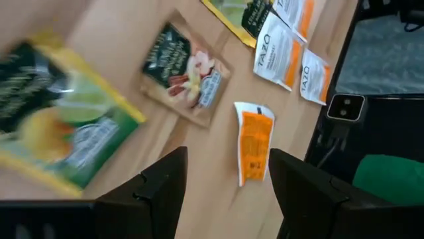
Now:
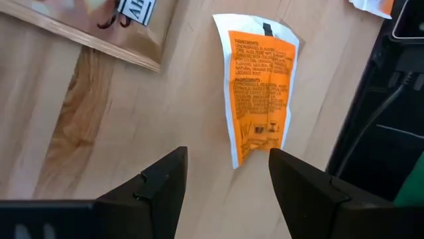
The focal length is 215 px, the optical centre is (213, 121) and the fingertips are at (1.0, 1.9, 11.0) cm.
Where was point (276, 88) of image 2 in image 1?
[262, 142]
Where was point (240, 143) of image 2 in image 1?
[243, 171]
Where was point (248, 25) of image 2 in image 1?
[251, 108]
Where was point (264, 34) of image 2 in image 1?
[257, 113]
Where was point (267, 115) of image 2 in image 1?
[257, 157]
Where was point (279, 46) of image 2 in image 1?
[264, 119]
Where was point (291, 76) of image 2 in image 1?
[270, 136]
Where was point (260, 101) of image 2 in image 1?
[254, 148]
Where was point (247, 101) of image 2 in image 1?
[248, 148]
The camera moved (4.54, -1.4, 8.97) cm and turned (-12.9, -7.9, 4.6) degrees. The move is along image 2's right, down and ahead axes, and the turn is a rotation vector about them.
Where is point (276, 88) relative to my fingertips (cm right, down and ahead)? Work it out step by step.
Same point in image 1: (262, 142)
Lens distortion: small
Corrected for the turn = (262, 142) rotated by (12.9, 7.9, -4.6) degrees = (294, 88)
Shift in x = 294 - 276 = 18 px
Pixels from centre = 294 - 213 = 81 px
Depth = (focal length * move right - pixels from centre * move ahead) / shift = (215 * 4.54 - 81 * 8.97) / 18 = (976.1 - 726.57) / 18 = 249.53 / 18 = 13.9 cm
Right of the camera = (x - centre x) * depth / focal length = (276 - 213) * 13.9 / 215 = 4.1 cm
Down from the camera = (y - centre y) * depth / focal length = (88 - 121) * 13.9 / 215 = -2.1 cm
From the fingertips = (right, down, depth) - fingertips = (4.1, -2.1, 13.9) - (1.0, 1.9, 11.0) = (3.1, -4.0, 2.9) cm
If I closed now, would that point be between the fingertips? no
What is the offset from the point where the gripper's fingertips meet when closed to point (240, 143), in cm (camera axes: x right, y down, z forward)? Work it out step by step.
Same point in image 1: (243, 171)
Lens distortion: small
Corrected for the turn = (243, 171) rotated by (12.9, 7.9, -4.6) degrees = (275, 119)
Shift in x = 275 - 240 = 35 px
Pixels from centre = 275 - 213 = 62 px
Depth = (focal length * move right - pixels from centre * move ahead) / shift = (215 * 4.54 - 62 * 8.97) / 35 = (976.1 - 556.14) / 35 = 419.96 / 35 = 12.0 cm
Right of the camera = (x - centre x) * depth / focal length = (240 - 213) * 12.0 / 215 = 1.5 cm
Down from the camera = (y - centre y) * depth / focal length = (143 - 121) * 12.0 / 215 = 1.2 cm
From the fingertips = (right, down, depth) - fingertips = (1.5, 1.2, 12.0) - (1.0, 1.9, 11.0) = (0.5, -0.7, 1.0) cm
If I closed now, would that point be between the fingertips? maybe
